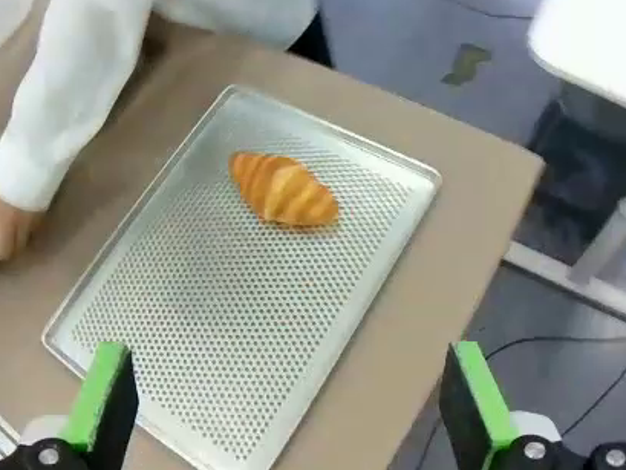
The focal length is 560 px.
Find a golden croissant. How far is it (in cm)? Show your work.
Position in the image: (282, 190)
Edge pixels: (234, 184), (336, 199)
Span in pixels = sqrt((336 - 234)^2 + (199 - 184)^2) = 103 px
Real span ≈ 12.0 cm
Depth = focal length * real span / span in pixels = 560 * 12.0 / 103 = 65.2 cm
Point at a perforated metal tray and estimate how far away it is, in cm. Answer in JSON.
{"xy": [199, 337], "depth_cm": 58.3}
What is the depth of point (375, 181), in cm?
63.5
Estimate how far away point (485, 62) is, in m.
1.792
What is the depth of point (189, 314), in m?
0.597
